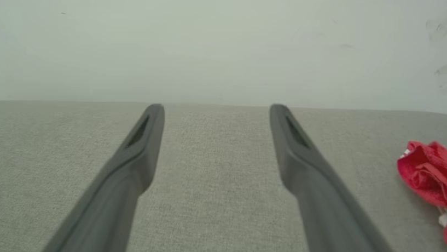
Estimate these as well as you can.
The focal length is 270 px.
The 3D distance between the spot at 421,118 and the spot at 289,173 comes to 444 millimeters.
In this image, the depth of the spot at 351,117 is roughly 424 millimeters.
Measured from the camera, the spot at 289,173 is 87 millimeters away.
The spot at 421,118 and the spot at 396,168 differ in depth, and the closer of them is the spot at 396,168.
